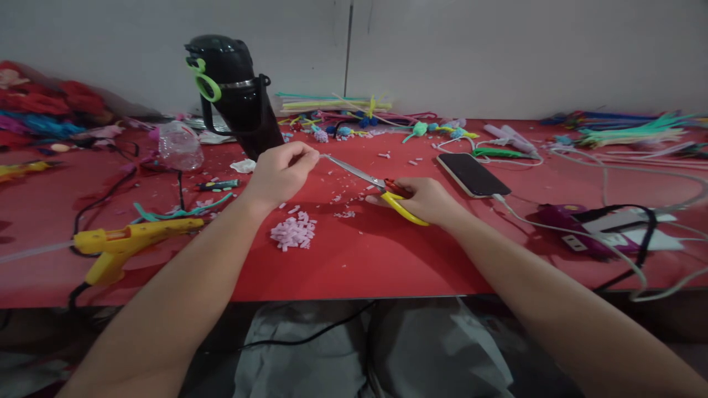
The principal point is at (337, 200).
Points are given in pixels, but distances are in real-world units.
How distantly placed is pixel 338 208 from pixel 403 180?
0.12 meters

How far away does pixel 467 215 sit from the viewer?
228 millimetres

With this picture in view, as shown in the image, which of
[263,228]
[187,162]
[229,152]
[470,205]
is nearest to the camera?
[263,228]

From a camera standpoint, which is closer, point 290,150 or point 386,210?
point 290,150

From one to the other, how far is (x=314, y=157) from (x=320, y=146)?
0.789 ft

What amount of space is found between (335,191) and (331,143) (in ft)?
0.69

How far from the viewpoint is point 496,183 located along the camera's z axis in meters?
0.34

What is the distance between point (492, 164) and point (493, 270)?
13.71 inches

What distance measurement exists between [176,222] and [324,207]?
20.4 cm

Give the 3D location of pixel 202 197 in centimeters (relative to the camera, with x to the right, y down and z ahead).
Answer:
(-24.2, -0.8, 32.1)

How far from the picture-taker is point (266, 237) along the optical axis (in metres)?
0.27

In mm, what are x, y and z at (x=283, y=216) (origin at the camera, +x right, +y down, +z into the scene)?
(-89, 33, 293)

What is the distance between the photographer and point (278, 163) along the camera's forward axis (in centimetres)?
19.9

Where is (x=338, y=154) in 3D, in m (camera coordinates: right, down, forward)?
(0.002, -0.144, 0.419)

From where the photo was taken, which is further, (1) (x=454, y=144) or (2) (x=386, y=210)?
(1) (x=454, y=144)

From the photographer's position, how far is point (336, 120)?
50.2 cm

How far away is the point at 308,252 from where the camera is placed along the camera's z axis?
9.89 inches

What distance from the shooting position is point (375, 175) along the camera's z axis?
37.0cm

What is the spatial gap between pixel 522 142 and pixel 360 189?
456 mm

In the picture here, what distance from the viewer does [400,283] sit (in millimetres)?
225

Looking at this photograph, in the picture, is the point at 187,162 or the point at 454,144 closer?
the point at 187,162

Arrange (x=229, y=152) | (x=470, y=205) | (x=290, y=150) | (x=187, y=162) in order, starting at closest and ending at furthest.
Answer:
(x=290, y=150) → (x=470, y=205) → (x=187, y=162) → (x=229, y=152)

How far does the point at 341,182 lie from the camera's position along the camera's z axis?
351mm
